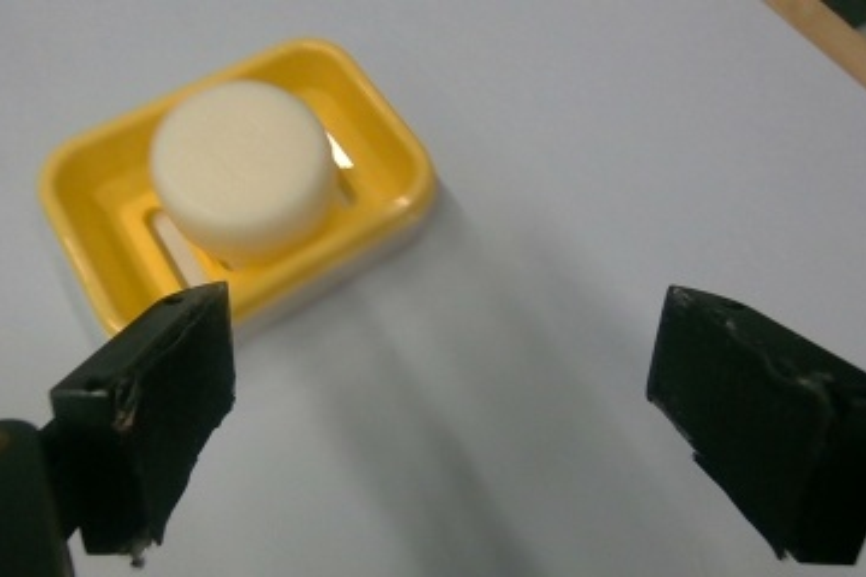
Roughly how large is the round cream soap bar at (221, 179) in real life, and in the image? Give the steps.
True size ≈ 6.1 cm
Edge pixels: (165, 204), (326, 135)
Size in pixels = √((326 − 165)² + (204 − 135)²) = 175 px
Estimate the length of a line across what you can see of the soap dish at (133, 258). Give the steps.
True size ≈ 12.8 cm
Edge pixels: (75, 271), (401, 120)
Size in pixels = √((401 − 75)² + (271 − 120)²) = 359 px
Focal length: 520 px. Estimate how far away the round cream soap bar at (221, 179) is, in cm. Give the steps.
Distance from the camera = focal length × true size ÷ size in pixels = 520 × 6.1 ÷ 175 = 18.1 cm
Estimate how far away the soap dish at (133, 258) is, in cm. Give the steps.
Distance from the camera = focal length × true size ÷ size in pixels = 520 × 12.8 ÷ 359 = 18.5 cm
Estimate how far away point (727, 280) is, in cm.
23.1
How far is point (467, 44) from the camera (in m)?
0.27
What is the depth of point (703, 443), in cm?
8.1
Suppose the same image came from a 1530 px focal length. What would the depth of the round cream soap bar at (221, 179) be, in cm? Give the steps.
Distance from the camera = focal length × true size ÷ size in pixels = 1530 × 6.1 ÷ 175 = 53.3 cm
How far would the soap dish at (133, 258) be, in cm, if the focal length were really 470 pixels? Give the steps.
Distance from the camera = focal length × true size ÷ size in pixels = 470 × 12.8 ÷ 359 = 16.8 cm
